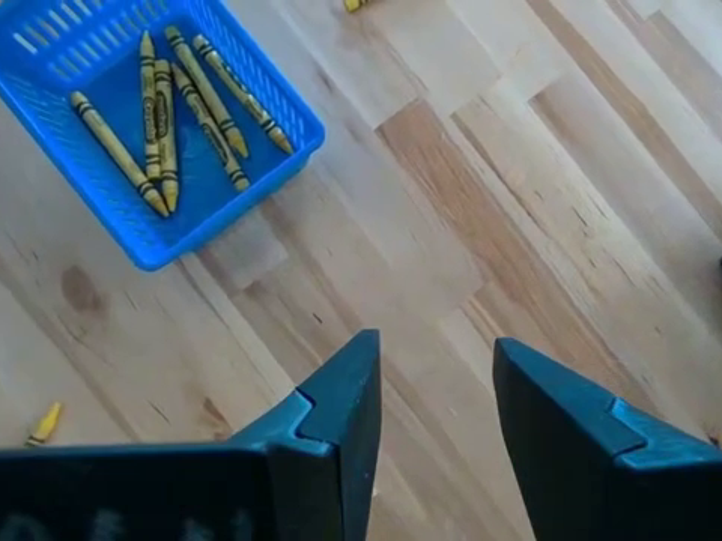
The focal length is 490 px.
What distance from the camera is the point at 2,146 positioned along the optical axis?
0.311 m

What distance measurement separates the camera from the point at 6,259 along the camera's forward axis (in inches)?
12.00

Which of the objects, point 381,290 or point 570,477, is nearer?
point 570,477

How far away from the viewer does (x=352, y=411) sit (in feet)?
0.226

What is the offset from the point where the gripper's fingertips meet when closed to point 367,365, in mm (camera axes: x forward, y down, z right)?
(-22, -2, -19)

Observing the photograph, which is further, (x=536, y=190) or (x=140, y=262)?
(x=536, y=190)

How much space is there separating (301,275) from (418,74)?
0.486 feet

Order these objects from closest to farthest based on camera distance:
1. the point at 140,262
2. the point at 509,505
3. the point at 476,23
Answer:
the point at 140,262 < the point at 509,505 < the point at 476,23

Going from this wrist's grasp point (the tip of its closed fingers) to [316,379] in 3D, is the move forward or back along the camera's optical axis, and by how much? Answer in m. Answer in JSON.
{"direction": "back", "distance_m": 0.027}

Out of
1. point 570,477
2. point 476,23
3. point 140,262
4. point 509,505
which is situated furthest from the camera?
point 476,23

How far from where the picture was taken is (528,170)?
0.303 meters

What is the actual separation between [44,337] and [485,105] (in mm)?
302

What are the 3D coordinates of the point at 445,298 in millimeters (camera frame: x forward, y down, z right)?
(298, 17, 53)

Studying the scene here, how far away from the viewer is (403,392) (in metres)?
0.294

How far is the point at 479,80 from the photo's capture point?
30.9 cm

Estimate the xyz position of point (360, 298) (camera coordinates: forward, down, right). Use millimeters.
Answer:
(299, 17, 0)

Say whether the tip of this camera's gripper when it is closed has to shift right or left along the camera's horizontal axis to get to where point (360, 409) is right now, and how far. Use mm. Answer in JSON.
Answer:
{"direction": "left", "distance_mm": 20}

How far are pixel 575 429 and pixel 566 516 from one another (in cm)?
1.5

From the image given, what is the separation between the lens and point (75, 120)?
29.9 centimetres

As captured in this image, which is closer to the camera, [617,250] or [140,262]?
[140,262]

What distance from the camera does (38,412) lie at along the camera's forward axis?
297 mm

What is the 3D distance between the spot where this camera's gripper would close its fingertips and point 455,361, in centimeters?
19.4

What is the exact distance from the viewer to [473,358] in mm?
295

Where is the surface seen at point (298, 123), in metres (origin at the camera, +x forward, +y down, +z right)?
(0.269, -0.080, -0.033)

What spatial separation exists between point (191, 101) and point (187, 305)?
12.2 cm

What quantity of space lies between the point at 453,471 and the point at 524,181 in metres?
0.185

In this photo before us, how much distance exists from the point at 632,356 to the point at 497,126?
6.66 inches
